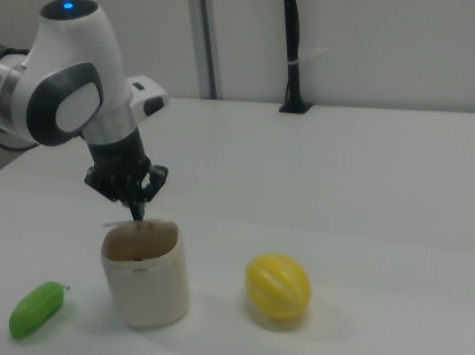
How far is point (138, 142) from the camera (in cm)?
97.0
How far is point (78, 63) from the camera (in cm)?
82.0
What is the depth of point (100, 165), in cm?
97.4
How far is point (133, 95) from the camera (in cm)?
92.4
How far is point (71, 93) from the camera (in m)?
0.804
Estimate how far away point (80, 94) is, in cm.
81.6
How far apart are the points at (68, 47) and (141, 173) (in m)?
0.242
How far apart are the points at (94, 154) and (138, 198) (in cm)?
11.4
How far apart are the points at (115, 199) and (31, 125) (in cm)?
27.0
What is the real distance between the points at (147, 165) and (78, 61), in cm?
22.1
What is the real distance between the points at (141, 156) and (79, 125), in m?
0.164
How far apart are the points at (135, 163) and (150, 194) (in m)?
0.068
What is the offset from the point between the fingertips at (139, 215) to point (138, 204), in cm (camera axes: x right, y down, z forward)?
0.1, -1.6, -3.0
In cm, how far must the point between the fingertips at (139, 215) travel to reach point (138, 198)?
5.3
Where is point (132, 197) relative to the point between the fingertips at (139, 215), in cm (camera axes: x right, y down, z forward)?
-0.6, -2.5, -4.7
